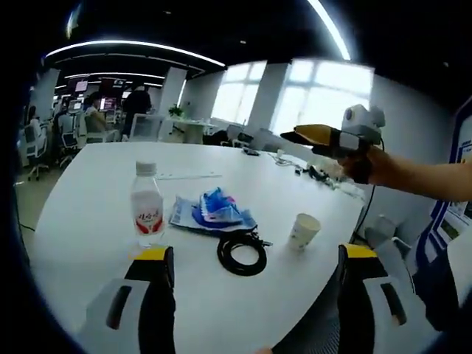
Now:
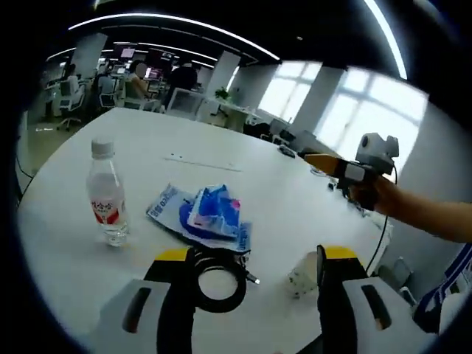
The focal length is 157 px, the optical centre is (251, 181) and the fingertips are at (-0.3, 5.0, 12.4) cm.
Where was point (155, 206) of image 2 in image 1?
[174, 215]
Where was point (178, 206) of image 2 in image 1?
[190, 211]
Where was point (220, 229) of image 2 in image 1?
[230, 217]
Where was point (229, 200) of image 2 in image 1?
[225, 198]
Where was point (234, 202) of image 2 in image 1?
[229, 198]
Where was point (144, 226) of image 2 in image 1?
[170, 232]
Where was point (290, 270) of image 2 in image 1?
[291, 230]
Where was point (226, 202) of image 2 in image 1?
[224, 199]
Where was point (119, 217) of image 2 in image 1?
[162, 224]
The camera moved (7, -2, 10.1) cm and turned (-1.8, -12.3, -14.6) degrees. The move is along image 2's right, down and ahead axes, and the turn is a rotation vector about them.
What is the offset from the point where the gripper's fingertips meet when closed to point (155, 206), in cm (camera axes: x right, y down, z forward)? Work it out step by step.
Same point in image 1: (174, 215)
Lens distortion: too large to triangulate
Estimated depth: about 26.5 cm
Right of the camera: about -19.0 cm
Down from the camera: about 5.0 cm
From the fingertips = (right, down, depth) - fingertips = (-19.0, 5.0, 26.5) - (-0.3, 5.0, 12.4) = (-18.7, 0.0, 14.1) cm
Between the fingers? no
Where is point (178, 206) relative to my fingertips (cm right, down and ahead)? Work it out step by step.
Same point in image 1: (190, 211)
Lens distortion: small
Corrected for the turn = (190, 211) rotated by (1.8, 12.3, 14.6) degrees = (222, 193)
Parallax in x = 222 - 178 = 44 px
Pixels from centre = 222 - 251 = -29 px
Depth = (focal length * move right - pixels from centre * move ahead) / parallax = (157 * 7 - (-29) * 10.1) / 44 = (1099 - (-292.9)) / 44 = 1391.9 / 44 = 31.6 cm
Right of the camera: about -16.1 cm
Down from the camera: about 5.4 cm
From the fingertips = (right, down, depth) - fingertips = (-16.1, 5.4, 31.6) - (-0.3, 5.0, 12.4) = (-15.8, 0.4, 19.2) cm
Between the fingers? no
